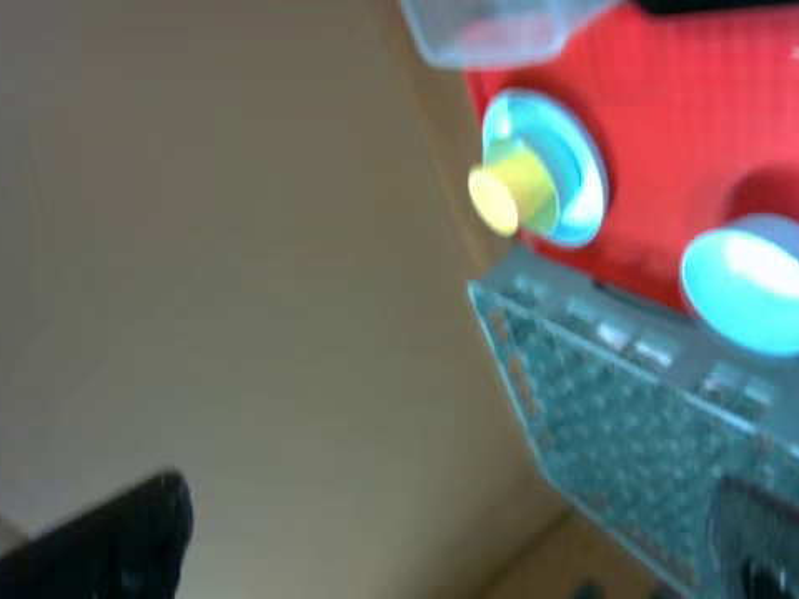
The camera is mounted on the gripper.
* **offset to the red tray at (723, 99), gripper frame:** 20.2 cm right, 4.0 cm up, 35.6 cm forward
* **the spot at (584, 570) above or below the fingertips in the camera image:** below
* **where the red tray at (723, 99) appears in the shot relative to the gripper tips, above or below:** above
